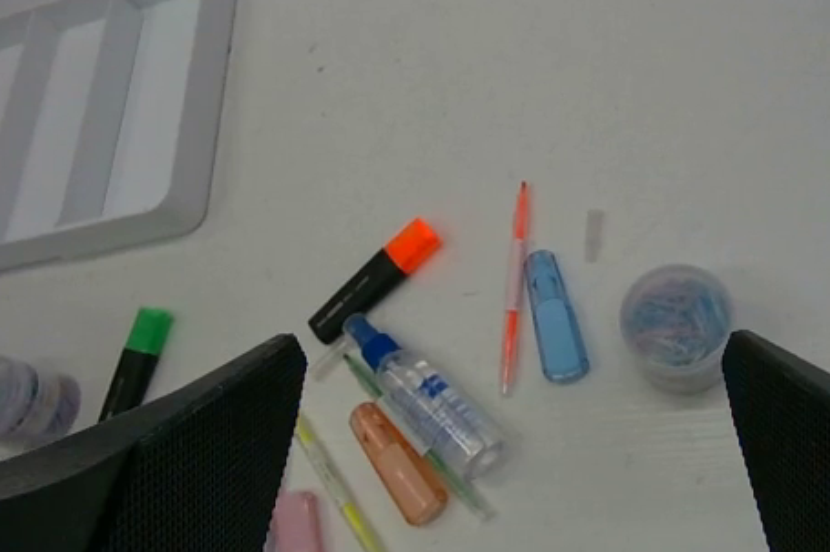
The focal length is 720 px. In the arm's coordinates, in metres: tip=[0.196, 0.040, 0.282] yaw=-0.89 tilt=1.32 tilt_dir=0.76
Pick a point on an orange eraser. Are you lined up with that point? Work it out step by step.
Orange eraser: at (398, 465)
Going straight down, the gripper lands at: (675, 482)
Gap right in the image ≈ -0.159 m
Gap up in the image ≈ 0.015 m
Image right, in the arm's axes = (cos(yaw), sin(yaw)) = (cos(-0.89), sin(-0.89)) = (0.629, -0.777)
Image up, in the arm's axes = (-sin(yaw), cos(yaw)) = (0.777, 0.629)
Move = gap right · image right + gap up · image up = -0.159 · (0.629, -0.777) + 0.015 · (0.777, 0.629) = (-0.088, 0.133) m
Goal = tip + move = (0.196, 0.040) + (-0.088, 0.133) = (0.108, 0.173) m
Distance to move = √((-0.088)² + 0.133²) = 0.159 m
Lined up (within 0.02 m)? 0.159 ≥ 0.02, so no
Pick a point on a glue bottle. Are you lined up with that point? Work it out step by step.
Glue bottle: at (427, 398)
Going straight down, the gripper lands at: (675, 482)
Gap right in the image ≈ -0.136 m
Gap up in the image ≈ 0.051 m
Image right, in the arm's axes = (cos(yaw), sin(yaw)) = (cos(-0.89), sin(-0.89)) = (0.629, -0.777)
Image up, in the arm's axes = (-sin(yaw), cos(yaw)) = (0.777, 0.629)
Move = gap right · image right + gap up · image up = -0.136 · (0.629, -0.777) + 0.051 · (0.777, 0.629) = (-0.046, 0.138) m
Goal = tip + move = (0.196, 0.040) + (-0.046, 0.138) = (0.150, 0.178) m
Distance to move = √((-0.046)² + 0.138²) = 0.145 m
Lined up (within 0.02 m)? 0.145 ≥ 0.02, so no
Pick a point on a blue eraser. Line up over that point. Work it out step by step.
Blue eraser: at (555, 319)
Going straight down, the gripper lands at: (675, 482)
Gap right in the image ≈ -0.061 m
Gap up in the image ≈ 0.096 m
Image right, in the arm's axes = (cos(yaw), sin(yaw)) = (cos(-0.89), sin(-0.89)) = (0.629, -0.777)
Image up, in the arm's axes = (-sin(yaw), cos(yaw)) = (0.777, 0.629)
Move = gap right · image right + gap up · image up = -0.061 · (0.629, -0.777) + 0.096 · (0.777, 0.629) = (0.036, 0.108) m
Goal = tip + move = (0.196, 0.040) + (0.036, 0.108) = (0.232, 0.148) m
Distance to move = √(0.036² + 0.108²) = 0.114 m
Already lined up (within 0.02 m)? 0.114 ≥ 0.02, so no
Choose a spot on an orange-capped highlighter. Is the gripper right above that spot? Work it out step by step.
Orange-capped highlighter: at (374, 277)
Going straight down, the gripper lands at: (675, 482)
Gap right in the image ≈ -0.183 m
Gap up in the image ≈ 0.137 m
Image right, in the arm's axes = (cos(yaw), sin(yaw)) = (cos(-0.89), sin(-0.89)) = (0.629, -0.777)
Image up, in the arm's axes = (-sin(yaw), cos(yaw)) = (0.777, 0.629)
Move = gap right · image right + gap up · image up = -0.183 · (0.629, -0.777) + 0.137 · (0.777, 0.629) = (-0.009, 0.228) m
Goal = tip + move = (0.196, 0.040) + (-0.009, 0.228) = (0.187, 0.268) m
Distance to move = √((-0.009)² + 0.228²) = 0.228 m
Lined up (within 0.02 m)? 0.228 ≥ 0.02, so no
